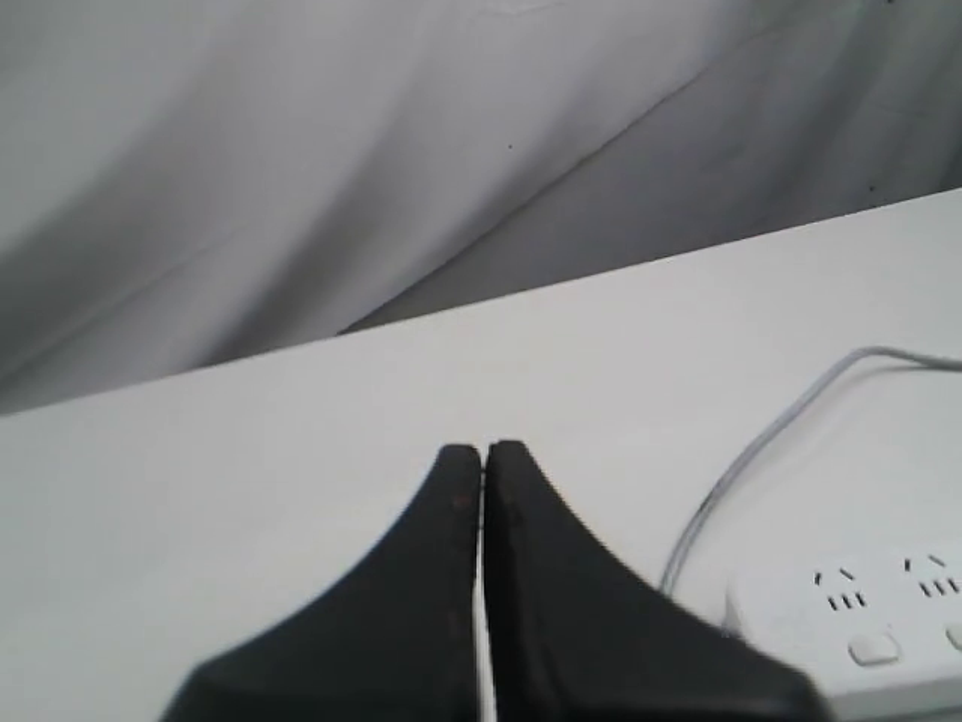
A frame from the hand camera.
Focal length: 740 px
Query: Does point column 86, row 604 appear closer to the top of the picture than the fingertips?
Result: No.
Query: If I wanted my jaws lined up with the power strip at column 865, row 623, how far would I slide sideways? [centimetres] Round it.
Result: Approximately 17cm to the right.
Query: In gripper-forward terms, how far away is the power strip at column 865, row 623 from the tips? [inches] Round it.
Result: The power strip at column 865, row 623: 6in.
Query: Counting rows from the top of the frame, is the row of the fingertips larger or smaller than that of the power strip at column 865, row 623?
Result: The row number is smaller for the fingertips.
